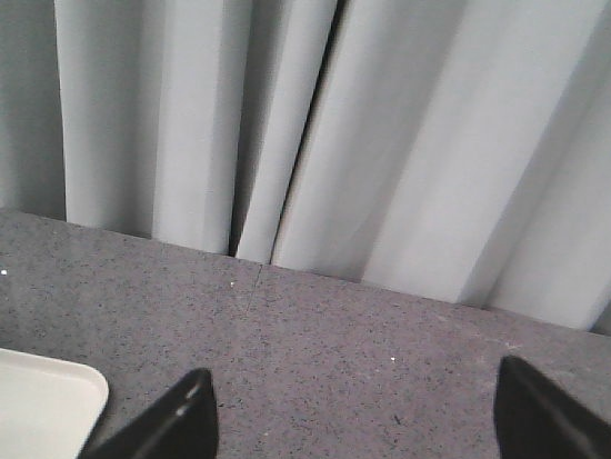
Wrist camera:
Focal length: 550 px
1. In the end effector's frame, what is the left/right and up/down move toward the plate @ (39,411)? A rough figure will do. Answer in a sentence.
Move 252 millimetres to the left and 199 millimetres down.
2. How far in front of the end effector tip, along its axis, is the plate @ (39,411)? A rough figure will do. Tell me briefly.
265 millimetres along the approach axis.
